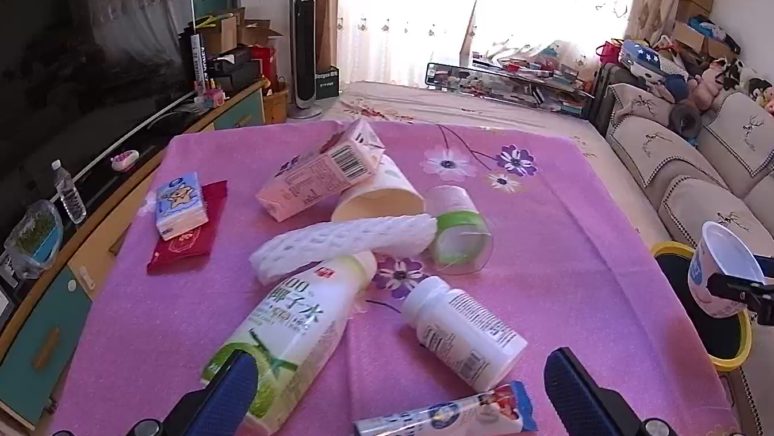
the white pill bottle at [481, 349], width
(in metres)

0.044 m or so.

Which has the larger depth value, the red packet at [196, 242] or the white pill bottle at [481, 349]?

Probably the red packet.

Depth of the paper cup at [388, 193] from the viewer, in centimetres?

I'd estimate 28.7 cm.

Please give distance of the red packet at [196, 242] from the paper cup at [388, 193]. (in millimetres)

approx 193 mm

